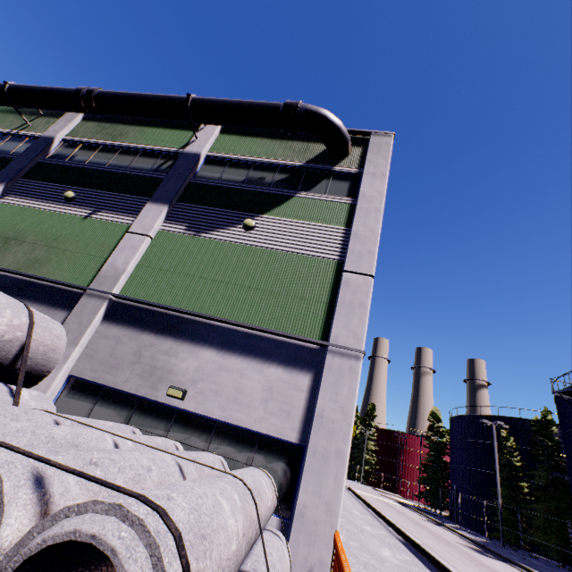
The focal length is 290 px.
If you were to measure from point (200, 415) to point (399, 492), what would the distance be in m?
70.3

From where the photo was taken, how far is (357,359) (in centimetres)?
762

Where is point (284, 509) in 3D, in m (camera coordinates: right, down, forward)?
(-0.03, 5.01, 6.39)

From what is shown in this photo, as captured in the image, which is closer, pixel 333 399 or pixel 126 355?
pixel 333 399

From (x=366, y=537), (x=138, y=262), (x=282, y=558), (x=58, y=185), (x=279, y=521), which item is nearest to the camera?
(x=282, y=558)

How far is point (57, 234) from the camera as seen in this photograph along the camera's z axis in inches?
436

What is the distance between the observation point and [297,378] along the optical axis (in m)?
7.70

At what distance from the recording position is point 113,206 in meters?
11.7

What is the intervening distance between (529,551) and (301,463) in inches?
1481

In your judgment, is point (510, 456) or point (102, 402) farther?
point (510, 456)

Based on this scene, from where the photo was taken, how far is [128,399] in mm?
7852

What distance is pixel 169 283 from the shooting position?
9.55 m

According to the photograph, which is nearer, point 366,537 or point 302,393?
point 302,393

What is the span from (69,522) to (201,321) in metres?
7.30

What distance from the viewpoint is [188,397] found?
25.1 feet

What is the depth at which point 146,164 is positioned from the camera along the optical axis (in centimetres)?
1312

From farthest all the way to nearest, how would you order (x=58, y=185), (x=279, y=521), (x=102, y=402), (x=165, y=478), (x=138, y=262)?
1. (x=58, y=185)
2. (x=138, y=262)
3. (x=102, y=402)
4. (x=279, y=521)
5. (x=165, y=478)

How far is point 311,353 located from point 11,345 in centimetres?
698

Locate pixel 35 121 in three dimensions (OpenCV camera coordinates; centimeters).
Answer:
(-1362, -891, 1554)

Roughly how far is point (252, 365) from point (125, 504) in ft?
20.9

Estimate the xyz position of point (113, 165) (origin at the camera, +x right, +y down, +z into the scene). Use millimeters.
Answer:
(-7975, -5572, 13258)

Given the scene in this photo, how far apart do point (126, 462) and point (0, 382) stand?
5395mm

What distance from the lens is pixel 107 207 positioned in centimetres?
1166
